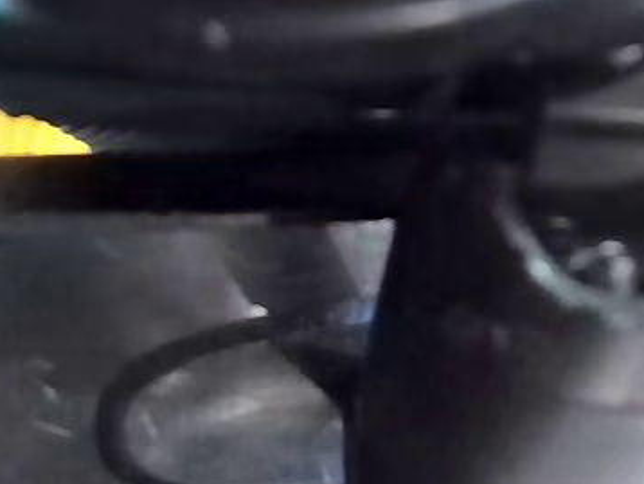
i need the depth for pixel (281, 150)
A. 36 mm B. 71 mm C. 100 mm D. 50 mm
B

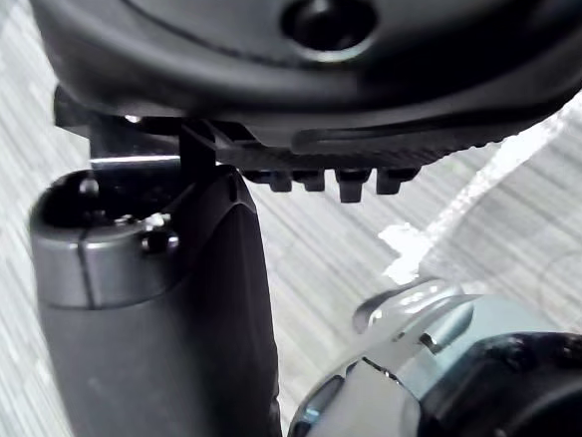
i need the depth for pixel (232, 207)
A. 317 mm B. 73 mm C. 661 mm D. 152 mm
B

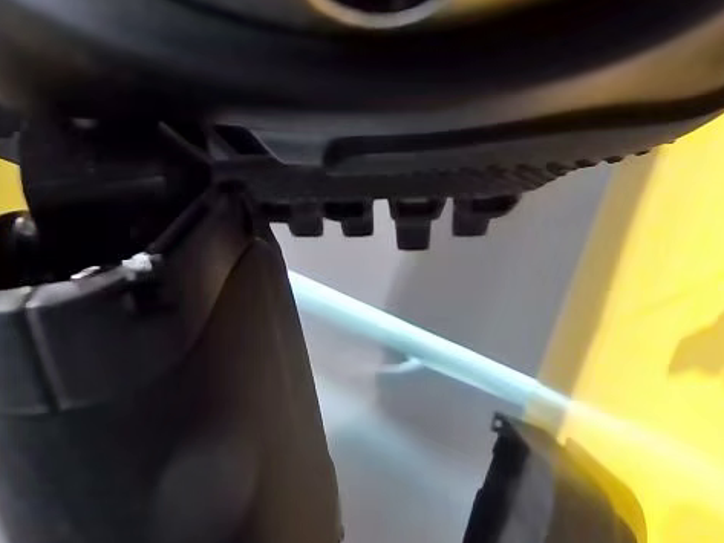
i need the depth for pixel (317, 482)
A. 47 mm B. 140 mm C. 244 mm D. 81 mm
D

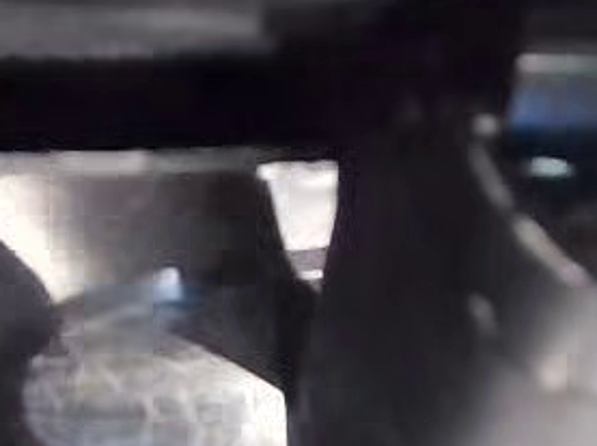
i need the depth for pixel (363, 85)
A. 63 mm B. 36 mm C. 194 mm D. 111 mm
A

